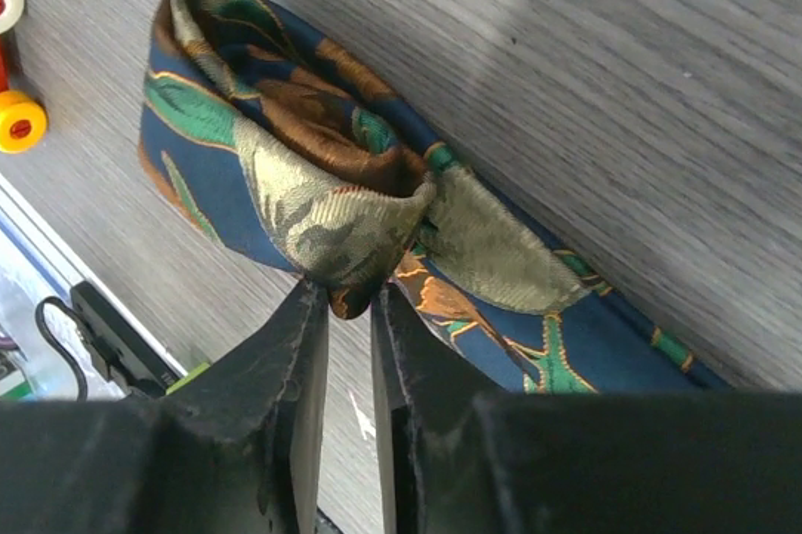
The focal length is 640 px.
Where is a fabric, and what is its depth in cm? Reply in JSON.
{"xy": [296, 161], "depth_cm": 11.9}
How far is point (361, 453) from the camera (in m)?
0.251
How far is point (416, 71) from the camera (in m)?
0.141
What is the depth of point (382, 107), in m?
0.144
